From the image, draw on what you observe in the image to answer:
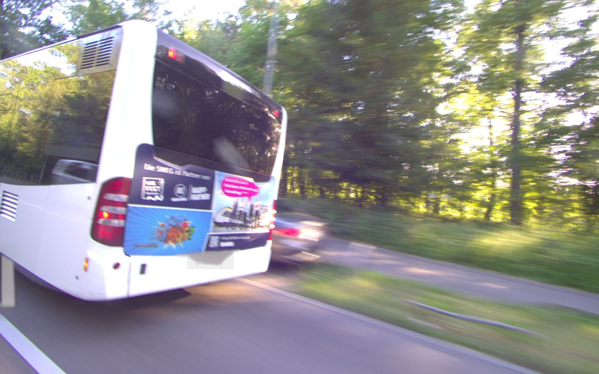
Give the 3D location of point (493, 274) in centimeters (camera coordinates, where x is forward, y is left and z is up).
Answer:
(765, -478, -188)

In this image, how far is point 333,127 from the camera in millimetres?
8793

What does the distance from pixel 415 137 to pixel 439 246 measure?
308 cm

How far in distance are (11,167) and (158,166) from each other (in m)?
2.79

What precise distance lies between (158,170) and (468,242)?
9138 millimetres

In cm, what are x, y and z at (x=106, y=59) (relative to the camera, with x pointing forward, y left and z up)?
(274, 173, 117)

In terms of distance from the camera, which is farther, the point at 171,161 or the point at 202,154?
the point at 202,154

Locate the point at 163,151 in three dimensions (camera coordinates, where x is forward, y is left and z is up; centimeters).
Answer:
(235, 105, 32)

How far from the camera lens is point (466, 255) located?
835 centimetres

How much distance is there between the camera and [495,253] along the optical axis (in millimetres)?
8008

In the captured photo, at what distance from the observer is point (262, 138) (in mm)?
3329

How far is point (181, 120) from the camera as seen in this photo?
2.44 meters

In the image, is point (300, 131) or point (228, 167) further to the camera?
point (300, 131)

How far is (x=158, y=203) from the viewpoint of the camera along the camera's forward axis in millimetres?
2368

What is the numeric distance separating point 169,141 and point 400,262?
670 centimetres

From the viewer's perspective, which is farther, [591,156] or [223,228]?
[591,156]

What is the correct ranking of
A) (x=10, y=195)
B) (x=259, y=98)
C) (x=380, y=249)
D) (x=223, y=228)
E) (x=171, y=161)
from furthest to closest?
(x=380, y=249) → (x=10, y=195) → (x=259, y=98) → (x=223, y=228) → (x=171, y=161)

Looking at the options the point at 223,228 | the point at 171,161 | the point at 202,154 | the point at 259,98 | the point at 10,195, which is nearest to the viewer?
the point at 171,161

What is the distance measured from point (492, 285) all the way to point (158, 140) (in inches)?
279

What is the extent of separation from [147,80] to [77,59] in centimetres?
137

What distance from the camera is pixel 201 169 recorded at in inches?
103

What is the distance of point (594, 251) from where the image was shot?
8.83 m

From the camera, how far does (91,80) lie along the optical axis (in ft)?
9.80
